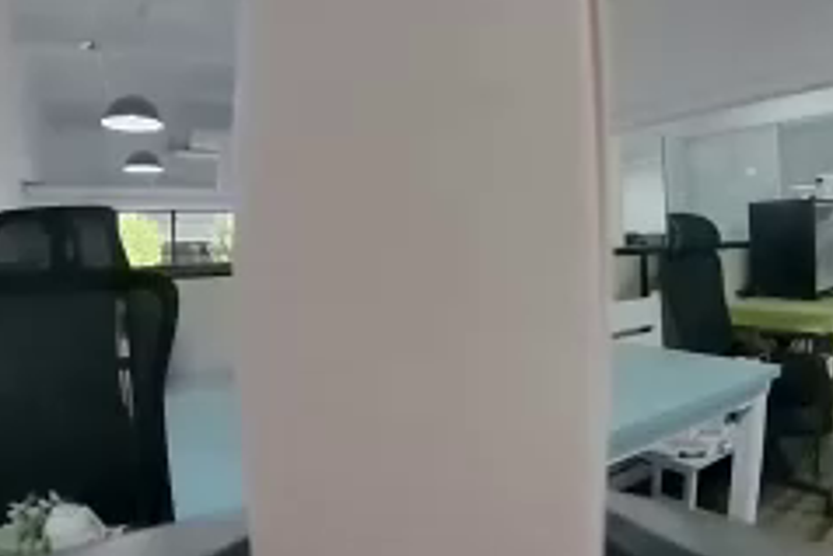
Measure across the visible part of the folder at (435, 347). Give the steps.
Actual size: about 5.1 cm
Endpoints: (240, 351), (608, 344)
Apparent size = sqrt((608 - 240)^2 + (351 - 344)^2) = 368 px
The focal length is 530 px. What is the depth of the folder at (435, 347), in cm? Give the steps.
Depth = focal length * actual size / apparent size = 530 * 5.1 / 368 = 7.3 cm
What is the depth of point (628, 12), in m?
4.491
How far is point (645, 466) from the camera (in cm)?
145.9
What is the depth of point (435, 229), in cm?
6.8
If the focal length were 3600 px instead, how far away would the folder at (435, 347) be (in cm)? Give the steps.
Depth = focal length * actual size / apparent size = 3600 * 5.1 / 368 = 49.9 cm
